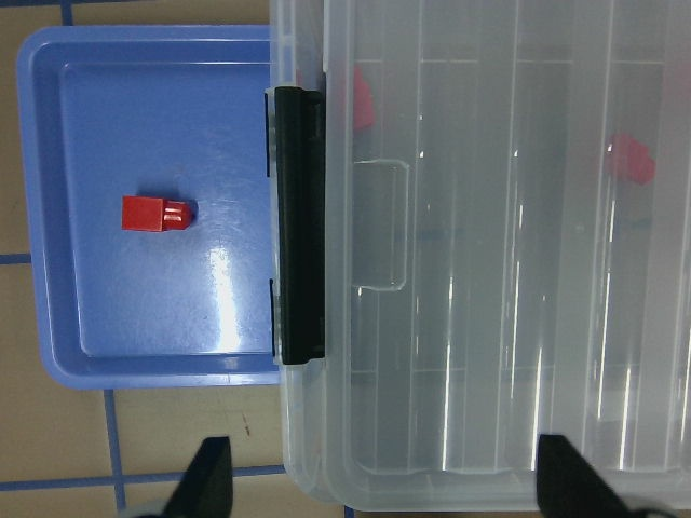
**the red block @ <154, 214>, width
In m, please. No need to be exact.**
0.03m

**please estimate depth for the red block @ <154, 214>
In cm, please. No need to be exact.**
46cm

